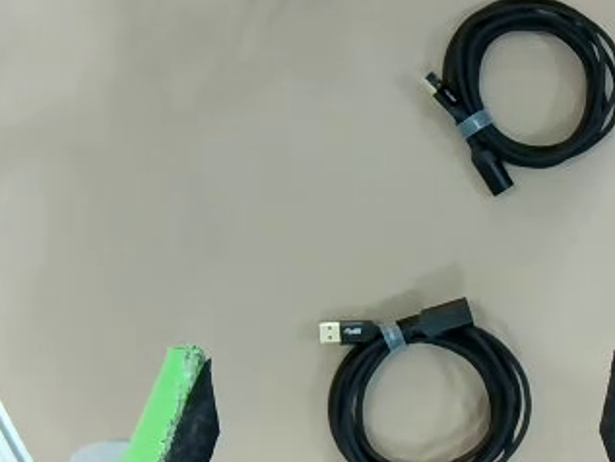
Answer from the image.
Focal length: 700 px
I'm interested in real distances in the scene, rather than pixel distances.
How much is the distance from pixel (474,426) to pixel (357,45)? No need to be exact. Answer in a sentence. The direct distance between pixel (474,426) and pixel (357,45) works out to 265 mm.
How much is the distance from pixel (210,282) to pixel (559,127)? No need to be exact. Answer in a sentence. The direct distance between pixel (210,282) and pixel (559,127) works out to 258 mm.
How much is the distance from pixel (581,6) to pixel (189,233)? No need to be exact. Answer in a sentence. The direct distance between pixel (581,6) and pixel (189,233) works out to 320 mm.
Tell me the distance from the viewpoint to pixel (210,282). No need to be exact. Tell me briefly. Pixel (210,282) appears at a camera distance of 444 mm.
